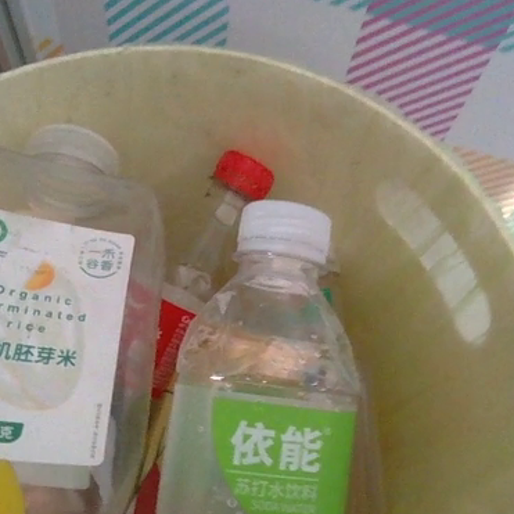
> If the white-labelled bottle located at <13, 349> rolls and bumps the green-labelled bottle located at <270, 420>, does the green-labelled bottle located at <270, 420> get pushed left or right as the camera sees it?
right
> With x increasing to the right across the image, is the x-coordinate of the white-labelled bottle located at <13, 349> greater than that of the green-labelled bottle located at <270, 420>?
no
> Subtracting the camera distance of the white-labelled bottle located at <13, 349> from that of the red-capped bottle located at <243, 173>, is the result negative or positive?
positive
